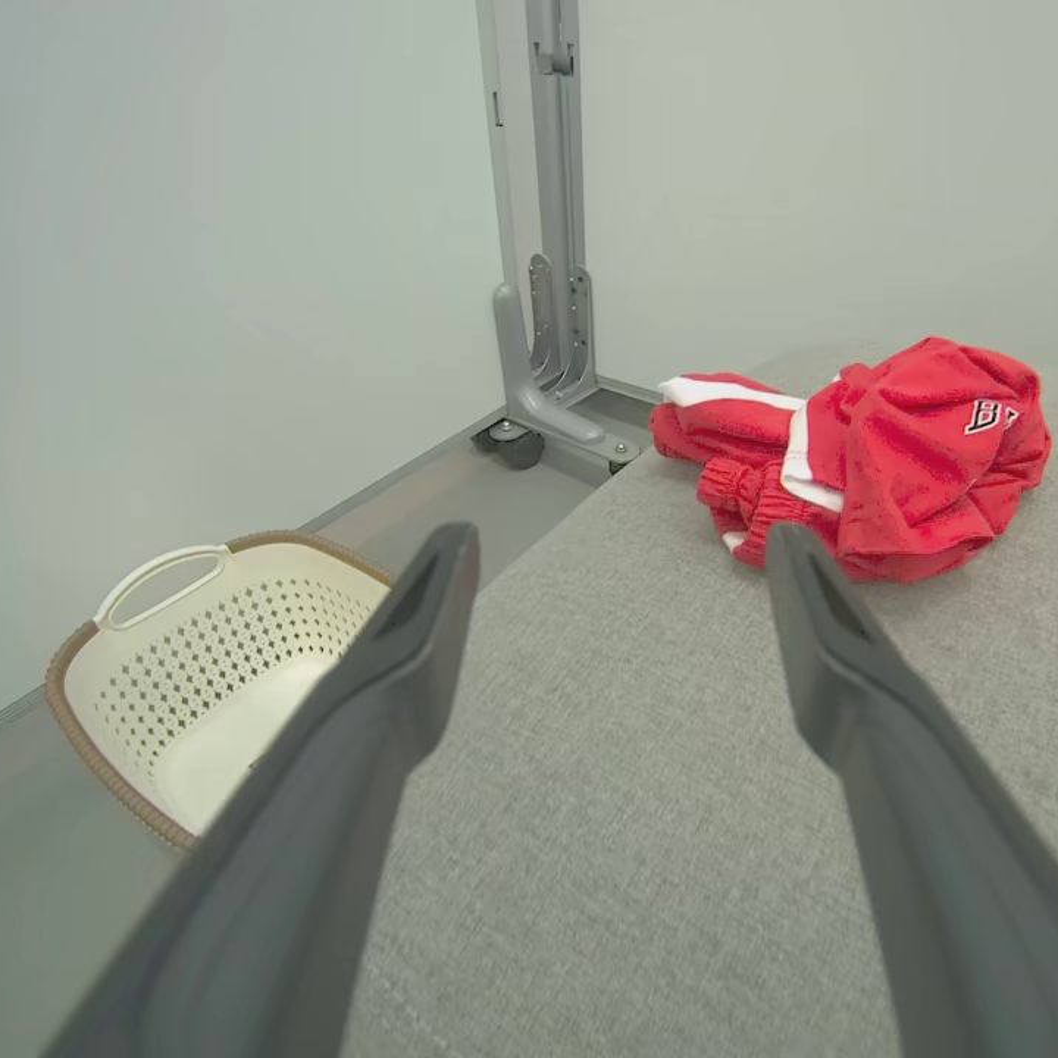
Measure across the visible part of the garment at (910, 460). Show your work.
Real size ≈ 15.5 cm
Opposite edges: (699, 493), (1050, 439)
Size in pixels = √((1050 - 699)² + (493 - 439)²) = 355 px
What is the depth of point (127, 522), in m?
0.63
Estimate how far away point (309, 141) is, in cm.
64.9
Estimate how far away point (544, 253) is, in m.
0.97
